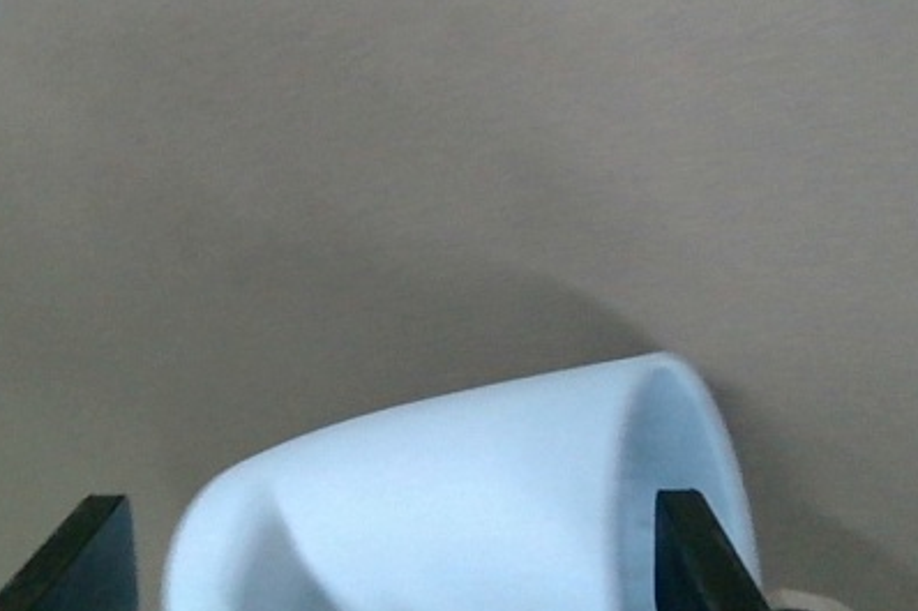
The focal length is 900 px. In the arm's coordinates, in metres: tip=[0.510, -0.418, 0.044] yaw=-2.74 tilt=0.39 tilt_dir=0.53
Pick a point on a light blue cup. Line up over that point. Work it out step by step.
Light blue cup: pixel (418, 577)
Spot straight below the gripper: (398, 550)
Error right in the picture ≈ 0.012 m
Error up in the picture ≈ 0.005 m, after correcting for the viewing angle (in raw pixels, the point is below the landing spot)
Picture right, in the arm's axes = (cos(yaw), sin(yaw)) = (cos(-2.74), sin(-2.74)) = (-0.920, -0.391)
Picture up, in the arm's axes = (-sin(yaw), cos(yaw)) = (0.391, -0.920)
Move = error right · picture right + error up · picture up = 0.012 · (-0.920, -0.391) + 0.005 · (0.391, -0.920) = (-0.009, -0.009) m
New position = tip + move = (0.510, -0.418) + (-0.009, -0.009) = (0.501, -0.427) m
Distance to move = √((-0.009)² + (-0.009)²) = 0.013 m
Lined up to begin with (within 0.02 m)? 0.013 < 0.02, so yes
